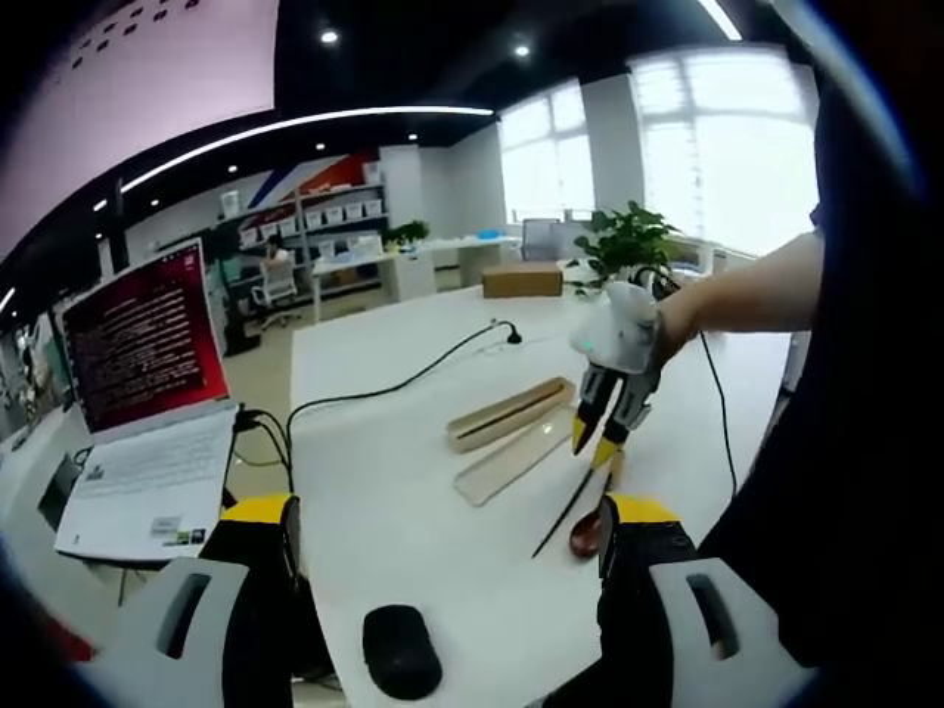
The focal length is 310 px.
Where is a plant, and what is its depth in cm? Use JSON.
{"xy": [410, 232], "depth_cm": 327.6}
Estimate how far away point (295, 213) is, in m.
4.384
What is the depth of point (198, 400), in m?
0.322
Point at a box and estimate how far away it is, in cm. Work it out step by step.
Location: (525, 279)
Edge pixels: (482, 280), (562, 278)
Apparent span = √((562 − 482)² + (280 − 278)²) = 80 px
True span ≈ 30.1 cm
Depth = focal length × true span ÷ apparent span = 310 × 30.1 ÷ 80 = 116.6 cm
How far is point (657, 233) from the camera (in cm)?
93.8
